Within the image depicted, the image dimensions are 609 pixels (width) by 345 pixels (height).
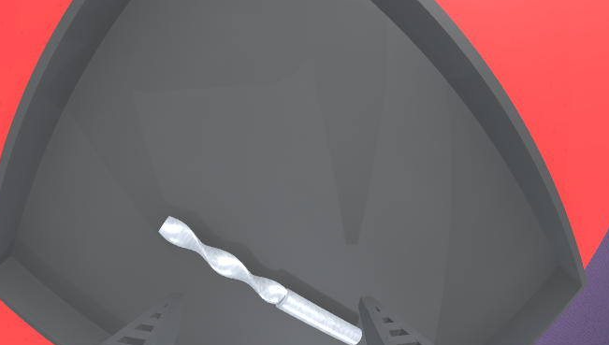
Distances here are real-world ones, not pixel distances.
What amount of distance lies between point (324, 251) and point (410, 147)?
0.166 feet

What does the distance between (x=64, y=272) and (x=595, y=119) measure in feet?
0.95

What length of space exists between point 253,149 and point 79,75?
0.07m

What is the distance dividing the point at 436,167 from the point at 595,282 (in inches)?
86.53

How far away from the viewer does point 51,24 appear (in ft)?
0.27

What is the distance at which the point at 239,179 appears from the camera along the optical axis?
0.10 metres

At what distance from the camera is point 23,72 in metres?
0.08

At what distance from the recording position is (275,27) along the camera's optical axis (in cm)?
9.2

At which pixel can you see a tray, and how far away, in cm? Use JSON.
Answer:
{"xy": [278, 175], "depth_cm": 10.5}

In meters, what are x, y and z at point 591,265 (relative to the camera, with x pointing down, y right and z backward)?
(0.481, 1.663, -1.165)

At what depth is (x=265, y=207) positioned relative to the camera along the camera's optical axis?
0.11 metres

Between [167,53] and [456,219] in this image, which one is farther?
[456,219]

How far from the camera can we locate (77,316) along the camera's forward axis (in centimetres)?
10.9

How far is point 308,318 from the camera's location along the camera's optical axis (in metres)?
0.11

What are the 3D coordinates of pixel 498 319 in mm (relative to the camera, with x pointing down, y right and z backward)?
(83, 117, -143)

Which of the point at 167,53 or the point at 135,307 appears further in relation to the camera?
the point at 135,307

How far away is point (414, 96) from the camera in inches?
4.07
